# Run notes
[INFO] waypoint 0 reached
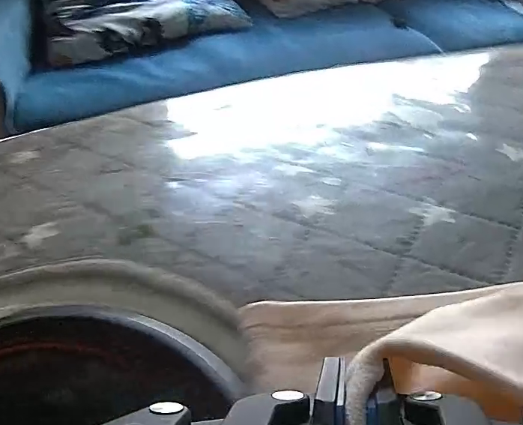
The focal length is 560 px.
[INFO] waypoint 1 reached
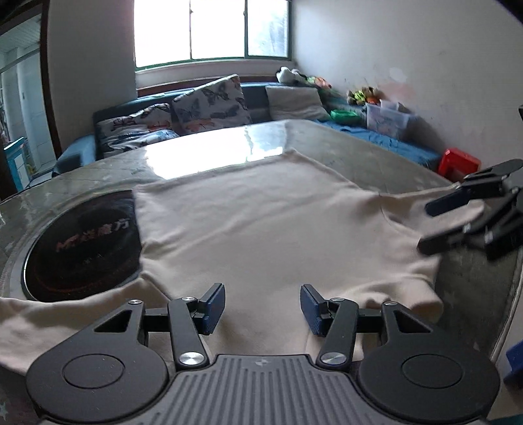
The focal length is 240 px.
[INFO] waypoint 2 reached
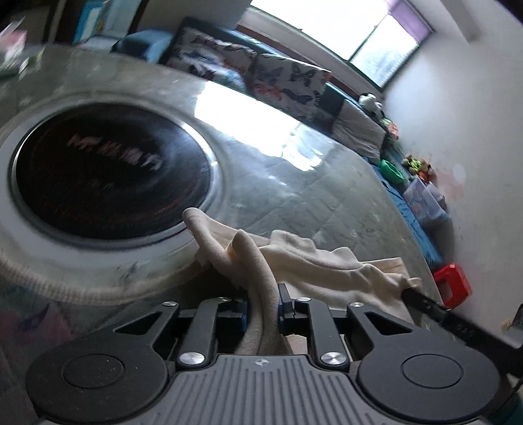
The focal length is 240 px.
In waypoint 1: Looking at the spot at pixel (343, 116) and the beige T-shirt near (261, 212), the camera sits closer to the beige T-shirt near (261, 212).
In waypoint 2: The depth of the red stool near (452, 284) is 1.221 m.
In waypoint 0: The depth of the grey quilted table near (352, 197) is 0.326 m.
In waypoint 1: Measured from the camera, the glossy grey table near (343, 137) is 0.545 m away.
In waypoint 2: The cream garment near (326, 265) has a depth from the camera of 0.195 m.
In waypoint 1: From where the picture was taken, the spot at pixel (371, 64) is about 1.704 m away.
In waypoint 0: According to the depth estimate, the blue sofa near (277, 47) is 1.393 m from the camera.
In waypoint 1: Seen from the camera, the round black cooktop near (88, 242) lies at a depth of 0.229 m.
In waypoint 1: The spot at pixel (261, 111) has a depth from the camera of 2.014 m.
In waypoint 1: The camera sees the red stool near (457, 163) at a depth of 1.155 m.
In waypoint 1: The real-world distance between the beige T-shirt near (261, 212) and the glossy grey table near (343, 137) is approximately 0.402 m.
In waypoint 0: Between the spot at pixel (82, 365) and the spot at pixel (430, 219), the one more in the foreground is the spot at pixel (82, 365).
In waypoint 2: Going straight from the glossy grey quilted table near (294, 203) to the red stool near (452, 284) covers 1.587 m.
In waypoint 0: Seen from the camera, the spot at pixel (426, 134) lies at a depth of 0.378 m.
